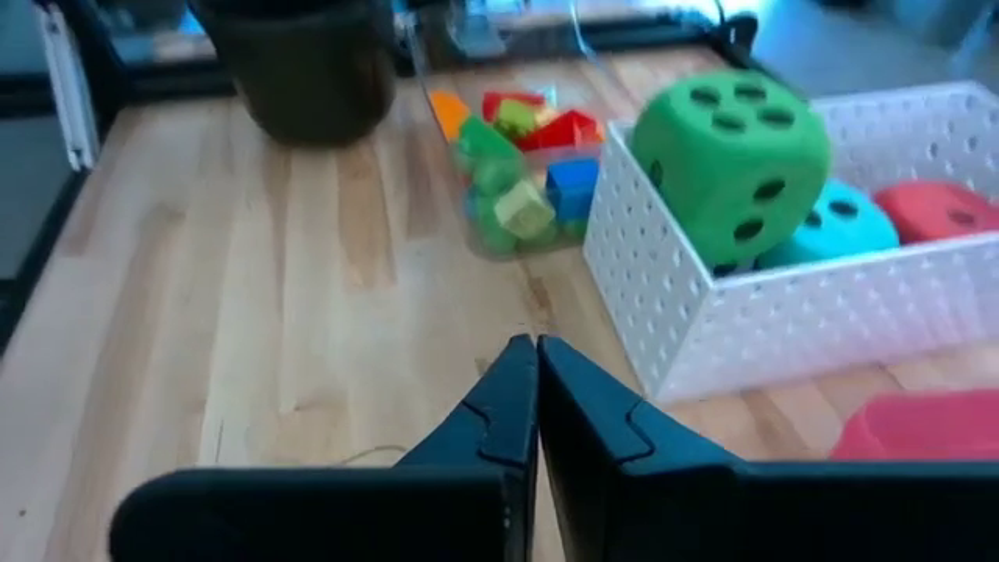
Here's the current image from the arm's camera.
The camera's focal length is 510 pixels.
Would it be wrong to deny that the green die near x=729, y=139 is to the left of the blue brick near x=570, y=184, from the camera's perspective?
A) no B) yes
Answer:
A
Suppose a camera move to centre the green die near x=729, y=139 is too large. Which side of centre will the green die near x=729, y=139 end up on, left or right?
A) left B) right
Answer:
A
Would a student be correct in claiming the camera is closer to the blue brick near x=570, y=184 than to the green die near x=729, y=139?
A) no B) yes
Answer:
A
